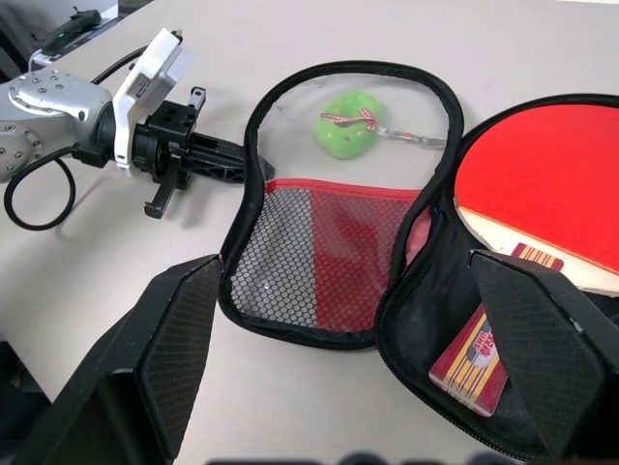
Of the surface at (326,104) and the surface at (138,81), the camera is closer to the surface at (138,81).
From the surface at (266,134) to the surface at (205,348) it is 29.6 cm.
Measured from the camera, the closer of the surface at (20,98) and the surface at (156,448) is the surface at (156,448).
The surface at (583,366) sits 6.2 cm from the camera.
